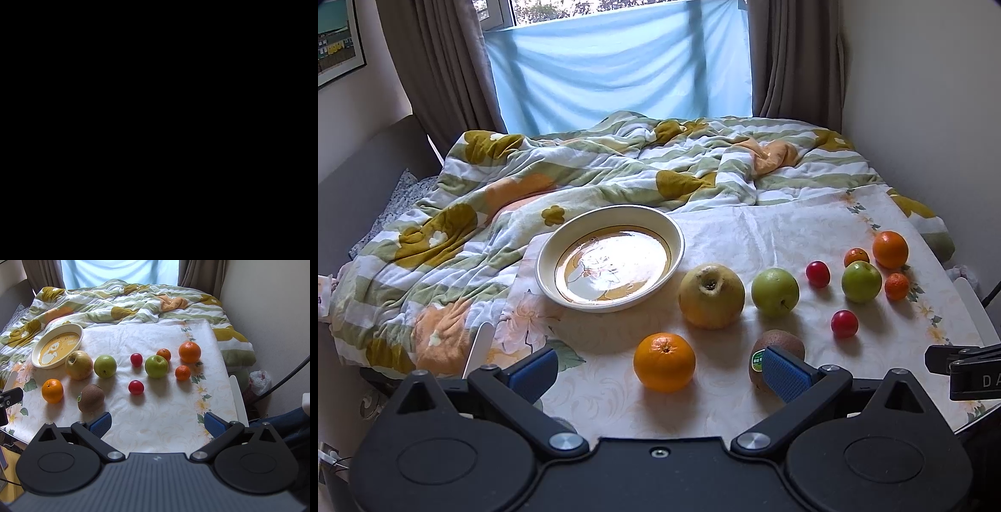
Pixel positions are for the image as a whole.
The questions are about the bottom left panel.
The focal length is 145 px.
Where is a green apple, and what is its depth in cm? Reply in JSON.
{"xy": [105, 366], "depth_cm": 29.6}
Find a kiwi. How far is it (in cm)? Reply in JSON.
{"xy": [91, 398], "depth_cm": 25.3}
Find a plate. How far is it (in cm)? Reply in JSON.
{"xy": [39, 357], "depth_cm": 34.7}
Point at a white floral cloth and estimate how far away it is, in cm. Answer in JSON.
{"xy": [155, 418], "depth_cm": 27.4}
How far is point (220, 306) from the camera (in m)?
0.954
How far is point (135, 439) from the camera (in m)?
0.247
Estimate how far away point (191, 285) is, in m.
1.198
